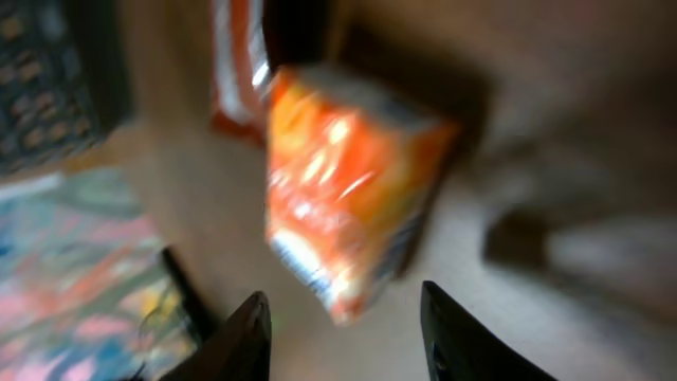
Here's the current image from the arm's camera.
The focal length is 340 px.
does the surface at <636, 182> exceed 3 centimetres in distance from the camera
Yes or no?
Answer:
yes
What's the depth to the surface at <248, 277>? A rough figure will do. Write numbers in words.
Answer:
twenty-eight centimetres
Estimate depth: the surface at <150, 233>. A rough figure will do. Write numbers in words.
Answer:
ninety-five centimetres
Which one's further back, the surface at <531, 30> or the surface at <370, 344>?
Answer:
the surface at <370, 344>
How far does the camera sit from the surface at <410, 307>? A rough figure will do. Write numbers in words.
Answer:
thirteen centimetres
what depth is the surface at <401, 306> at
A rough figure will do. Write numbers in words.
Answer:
thirteen centimetres
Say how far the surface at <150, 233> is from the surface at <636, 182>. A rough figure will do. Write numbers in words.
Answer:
one hundred six centimetres
